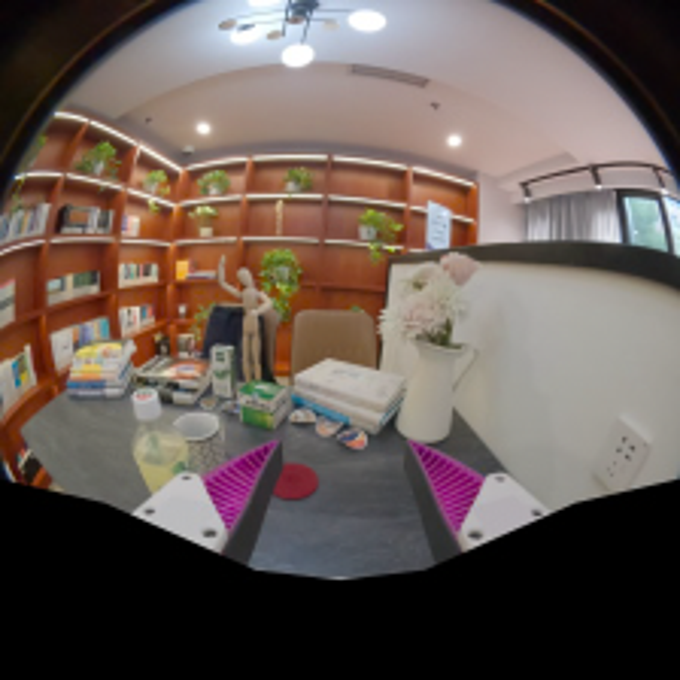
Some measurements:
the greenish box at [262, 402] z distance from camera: 51 cm
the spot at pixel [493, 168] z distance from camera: 195 cm
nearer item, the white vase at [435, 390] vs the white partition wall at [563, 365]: The white partition wall
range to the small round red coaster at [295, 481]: 38 cm
